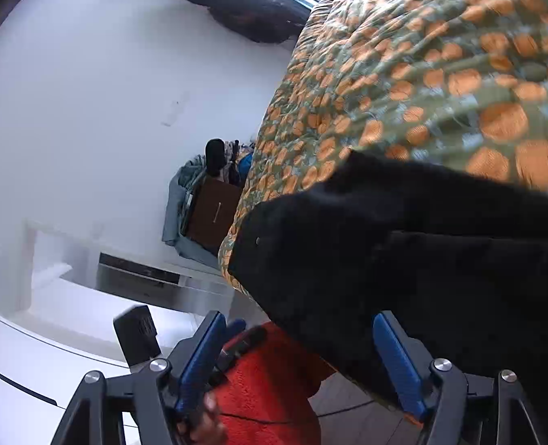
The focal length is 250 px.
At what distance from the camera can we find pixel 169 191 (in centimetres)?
175.8

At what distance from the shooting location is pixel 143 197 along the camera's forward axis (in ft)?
5.719

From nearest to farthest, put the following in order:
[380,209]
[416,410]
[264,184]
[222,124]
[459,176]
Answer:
1. [416,410]
2. [459,176]
3. [380,209]
4. [264,184]
5. [222,124]

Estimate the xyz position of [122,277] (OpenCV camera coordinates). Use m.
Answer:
(-1.566, 0.509, 2.179)

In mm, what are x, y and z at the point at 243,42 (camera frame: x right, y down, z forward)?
(-352, -1818, 2013)

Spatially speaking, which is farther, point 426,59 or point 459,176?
point 426,59

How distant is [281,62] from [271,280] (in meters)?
2.545

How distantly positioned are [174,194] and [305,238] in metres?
1.603

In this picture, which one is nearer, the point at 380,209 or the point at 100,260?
the point at 380,209

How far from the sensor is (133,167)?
1699 millimetres

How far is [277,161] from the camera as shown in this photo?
24.57 inches

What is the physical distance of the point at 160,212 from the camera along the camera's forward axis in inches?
71.00

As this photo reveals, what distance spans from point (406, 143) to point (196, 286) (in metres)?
2.492

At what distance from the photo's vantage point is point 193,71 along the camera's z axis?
1848 millimetres

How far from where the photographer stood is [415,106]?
0.856ft

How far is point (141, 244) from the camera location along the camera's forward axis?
5.730 ft

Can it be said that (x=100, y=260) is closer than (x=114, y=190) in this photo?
No

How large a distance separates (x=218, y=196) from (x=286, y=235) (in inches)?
49.12

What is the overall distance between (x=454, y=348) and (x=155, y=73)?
241.5 cm

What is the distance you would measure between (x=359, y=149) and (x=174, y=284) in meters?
2.484

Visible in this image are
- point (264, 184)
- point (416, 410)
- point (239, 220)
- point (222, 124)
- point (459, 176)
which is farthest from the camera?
point (222, 124)

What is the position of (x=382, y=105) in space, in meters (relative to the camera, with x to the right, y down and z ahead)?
(0.158, -0.182, 0.322)

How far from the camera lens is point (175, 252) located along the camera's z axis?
186.7cm
